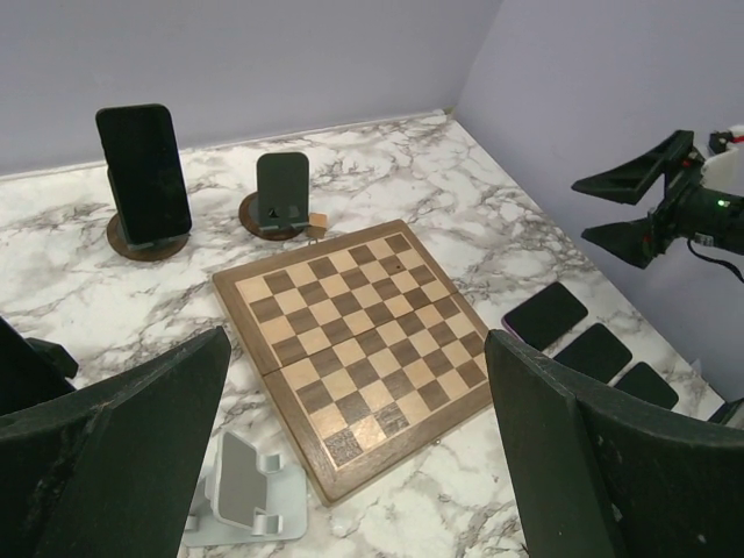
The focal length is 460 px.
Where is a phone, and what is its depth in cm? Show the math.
Pixel: (137, 136)
Edges: (130, 106), (161, 239)
Size in the image = sqrt((161 - 130)^2 + (239 - 106)^2) = 137 px
Physical size ≈ 14.7 cm
Depth = focal length * physical size / size in the image = 460 * 14.7 / 137 = 49.4 cm
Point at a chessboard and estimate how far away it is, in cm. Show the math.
Pixel: (360, 336)
Edges: (317, 244), (420, 446)
Size in the image = sqrt((420 - 317)^2 + (446 - 244)^2) = 227 px
Physical size ≈ 28.3 cm
Depth = focal length * physical size / size in the image = 460 * 28.3 / 227 = 57.3 cm
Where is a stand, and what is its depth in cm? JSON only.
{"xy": [249, 499], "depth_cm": 36.0}
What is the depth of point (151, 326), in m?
0.501
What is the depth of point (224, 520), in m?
0.317
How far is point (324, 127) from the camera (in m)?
0.807
